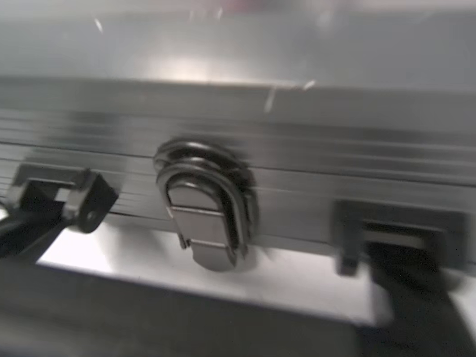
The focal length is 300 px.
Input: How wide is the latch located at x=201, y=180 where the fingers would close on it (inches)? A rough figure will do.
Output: ~1 in.
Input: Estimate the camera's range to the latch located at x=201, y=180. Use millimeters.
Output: ~80 mm.
